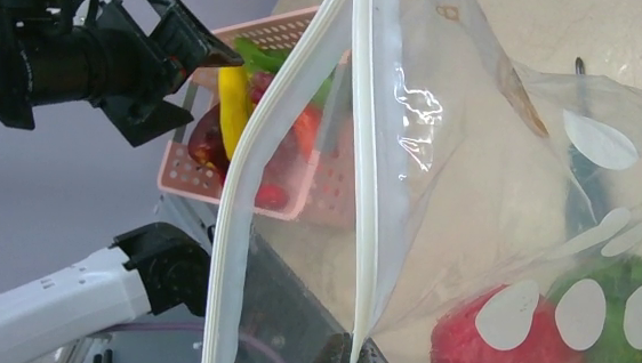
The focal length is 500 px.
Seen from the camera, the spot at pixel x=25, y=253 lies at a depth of 72.1 cm.
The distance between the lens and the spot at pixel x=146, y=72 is 44.8 cm.
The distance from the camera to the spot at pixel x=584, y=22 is 38.2 cm.
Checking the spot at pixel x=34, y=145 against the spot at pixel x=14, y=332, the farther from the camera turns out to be the spot at pixel x=34, y=145.
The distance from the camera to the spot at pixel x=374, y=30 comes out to 12.1 cm.
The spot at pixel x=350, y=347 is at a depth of 11.8 cm.
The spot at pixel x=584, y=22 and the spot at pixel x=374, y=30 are 33.7 cm apart.
